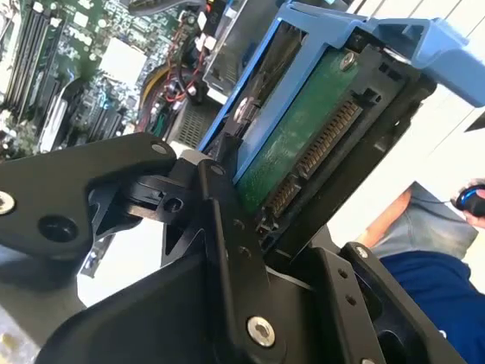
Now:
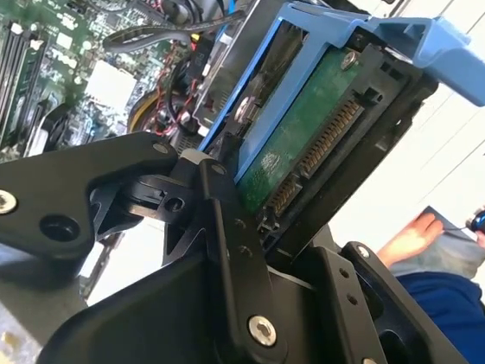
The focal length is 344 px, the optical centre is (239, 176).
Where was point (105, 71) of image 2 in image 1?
[117, 48]
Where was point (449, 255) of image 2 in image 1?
[440, 236]
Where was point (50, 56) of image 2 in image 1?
[67, 34]
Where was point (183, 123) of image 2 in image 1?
[191, 94]
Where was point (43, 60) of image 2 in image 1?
[61, 38]
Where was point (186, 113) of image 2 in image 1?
[192, 88]
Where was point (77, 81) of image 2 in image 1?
[92, 58]
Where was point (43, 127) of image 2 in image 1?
[63, 97]
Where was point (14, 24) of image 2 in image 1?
[36, 3]
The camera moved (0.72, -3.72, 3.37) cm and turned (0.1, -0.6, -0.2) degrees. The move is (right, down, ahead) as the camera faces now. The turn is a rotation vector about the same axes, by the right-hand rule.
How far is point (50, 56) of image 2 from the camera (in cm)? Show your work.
Match in image 1: (67, 34)
Lens distortion: small
Corrected for the turn = (67, 34) rotated by (-0.1, 0.6, 0.2) degrees = (72, 35)
Parallax in x = 72 - 50 = 22 px
Pixels from centre = 72 - 239 = -167 px
Depth = (focal length × move right - pixels from centre × move ahead) / parallax = (344 × 0.72 - (-167) × 3.37) / 22 = (247.68 - (-562.79)) / 22 = 810.47 / 22 = 36.8 cm
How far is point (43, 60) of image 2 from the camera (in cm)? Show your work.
Match in image 1: (61, 38)
Lens distortion: small
Corrected for the turn = (61, 38) rotated by (-0.1, 0.6, 0.2) degrees = (66, 39)
Parallax in x = 66 - 43 = 23 px
Pixels from centre = 66 - 239 = -173 px
Depth = (focal length × move right - pixels from centre × move ahead) / parallax = (344 × 0.72 - (-173) × 3.37) / 23 = (247.68 - (-583.01)) / 23 = 830.69 / 23 = 36.1 cm
